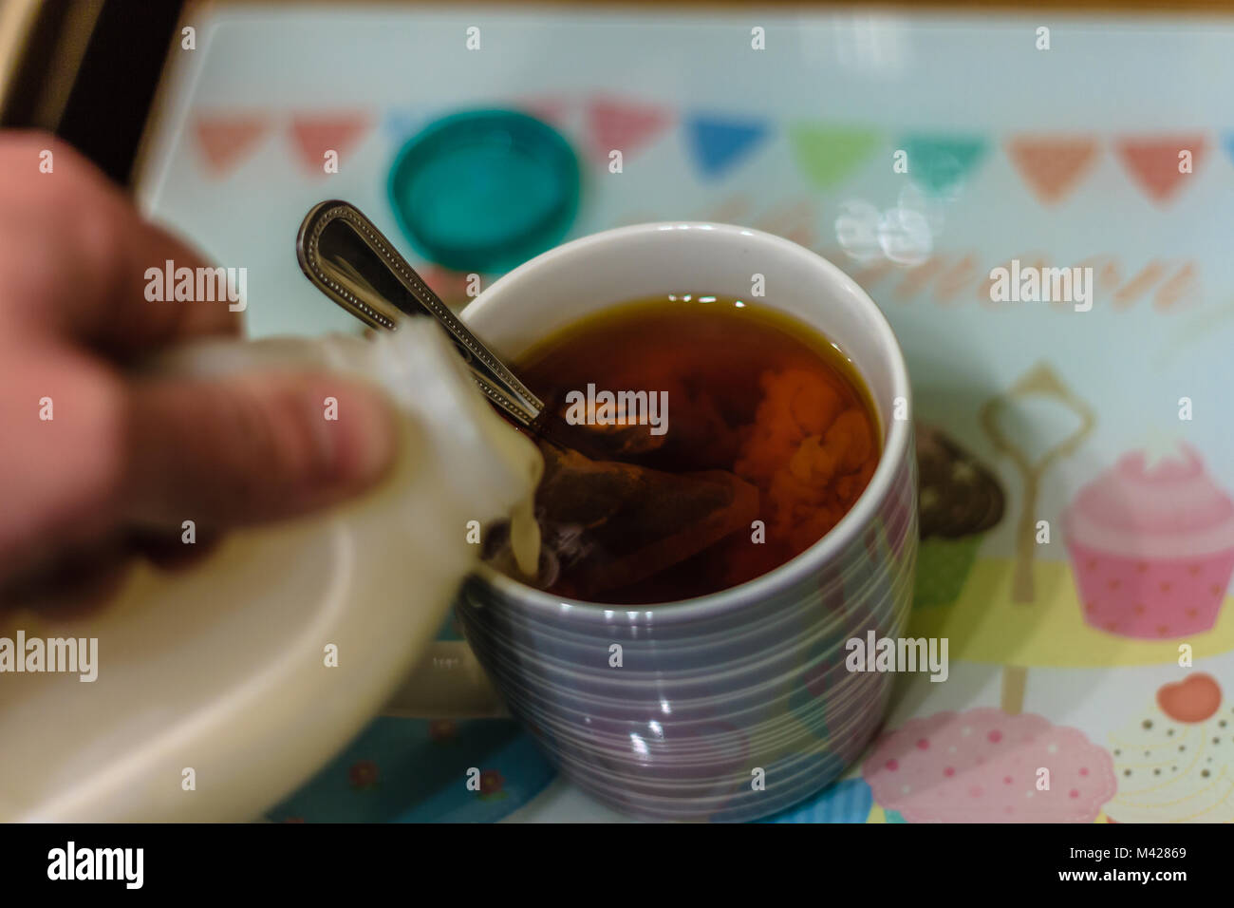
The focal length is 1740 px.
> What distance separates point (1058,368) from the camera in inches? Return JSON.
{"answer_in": 15.8}
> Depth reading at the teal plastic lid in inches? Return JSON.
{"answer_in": 17.3}
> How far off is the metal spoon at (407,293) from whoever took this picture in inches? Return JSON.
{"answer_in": 12.5}
